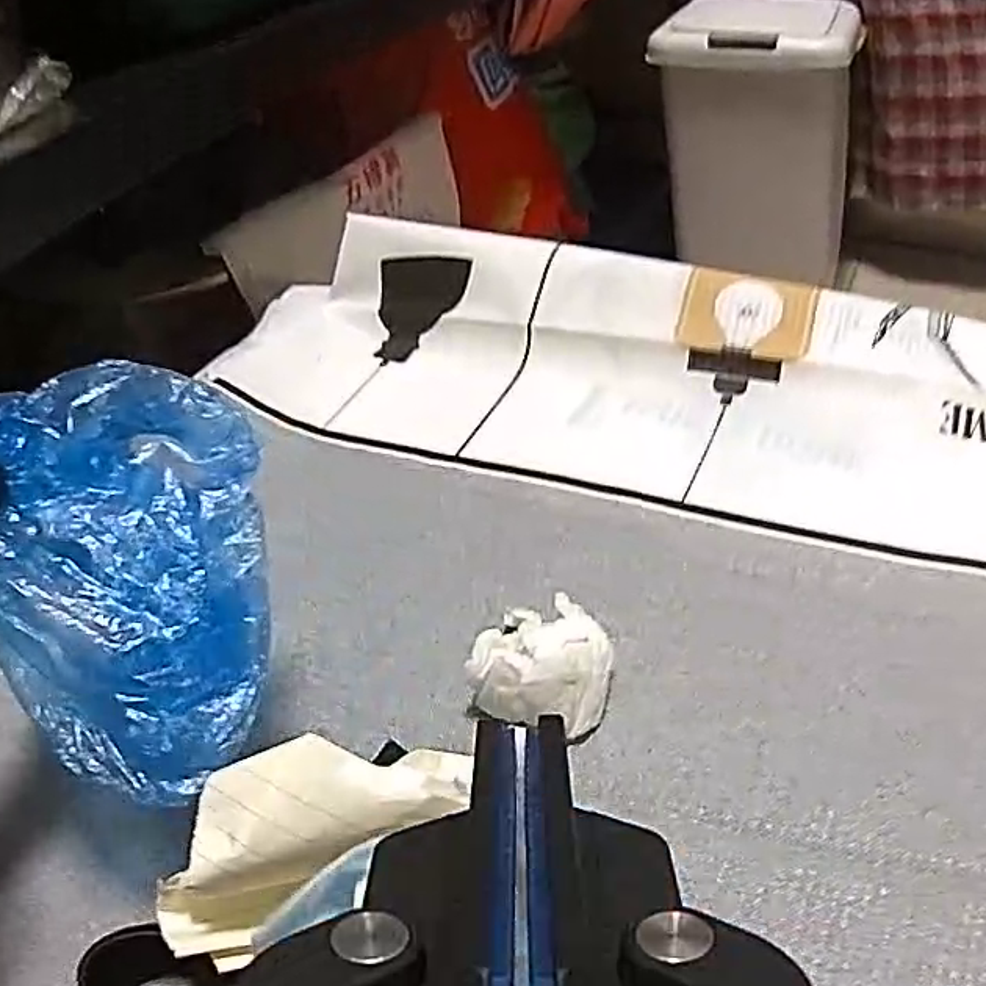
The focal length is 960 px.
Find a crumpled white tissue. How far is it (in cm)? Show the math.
Position in the image: (545, 670)
Endpoints: (473, 643), (613, 679)
Size in pixels = √((613 − 473)² + (679 − 643)²) = 145 px
Actual size ≈ 4.3 cm
Depth = focal length × actual size ÷ size in pixels = 960 × 4.3 ÷ 145 = 28.5 cm
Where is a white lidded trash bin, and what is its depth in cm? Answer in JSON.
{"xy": [761, 135], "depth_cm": 85.7}
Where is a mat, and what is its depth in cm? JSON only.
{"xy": [910, 745], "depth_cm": 26.2}
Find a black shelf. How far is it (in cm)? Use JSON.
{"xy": [205, 88], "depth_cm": 42.3}
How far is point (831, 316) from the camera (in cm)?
39.8
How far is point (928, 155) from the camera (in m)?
0.963
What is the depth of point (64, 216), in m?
0.370
